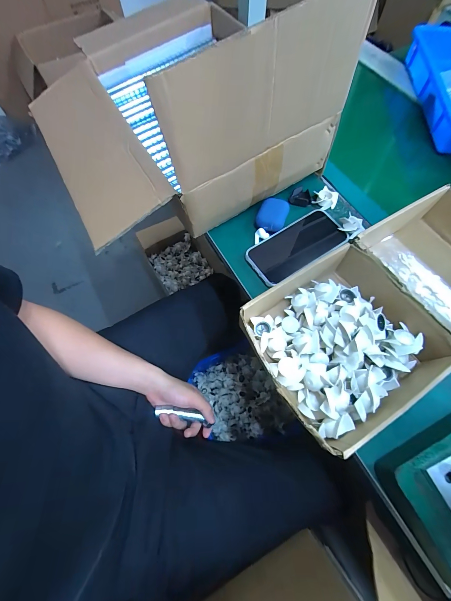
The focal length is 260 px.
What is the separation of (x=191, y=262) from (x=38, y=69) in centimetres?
128.0

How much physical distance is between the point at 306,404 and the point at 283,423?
0.592m

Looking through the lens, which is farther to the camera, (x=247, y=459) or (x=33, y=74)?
(x=33, y=74)

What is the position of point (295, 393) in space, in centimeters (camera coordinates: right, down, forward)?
(9.4, 12.4, 34.6)

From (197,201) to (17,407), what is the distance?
322 mm

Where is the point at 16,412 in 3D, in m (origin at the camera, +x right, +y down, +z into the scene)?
(-0.203, 0.108, 0.251)

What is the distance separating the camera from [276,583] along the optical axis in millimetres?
349

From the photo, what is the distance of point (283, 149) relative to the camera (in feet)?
1.252

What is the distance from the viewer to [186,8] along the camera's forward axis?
53.9cm

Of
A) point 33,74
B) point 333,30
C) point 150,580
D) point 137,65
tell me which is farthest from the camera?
point 33,74

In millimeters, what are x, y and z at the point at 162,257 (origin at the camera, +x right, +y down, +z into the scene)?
(-284, -195, 1167)

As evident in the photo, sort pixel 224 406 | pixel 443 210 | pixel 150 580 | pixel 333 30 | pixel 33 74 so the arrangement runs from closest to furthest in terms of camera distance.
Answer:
pixel 333 30
pixel 150 580
pixel 443 210
pixel 224 406
pixel 33 74

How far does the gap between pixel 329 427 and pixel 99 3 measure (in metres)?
2.165

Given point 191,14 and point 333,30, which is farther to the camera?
point 191,14

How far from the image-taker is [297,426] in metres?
0.846

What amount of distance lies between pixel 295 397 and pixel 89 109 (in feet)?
1.925

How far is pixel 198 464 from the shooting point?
0.470 m

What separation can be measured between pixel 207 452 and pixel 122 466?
0.172 metres

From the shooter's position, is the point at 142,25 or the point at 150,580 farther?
the point at 142,25

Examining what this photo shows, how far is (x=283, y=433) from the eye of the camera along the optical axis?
84.4 centimetres

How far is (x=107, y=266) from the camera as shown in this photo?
4.465 feet

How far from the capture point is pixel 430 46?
2.274 ft

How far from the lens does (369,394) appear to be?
0.300 meters
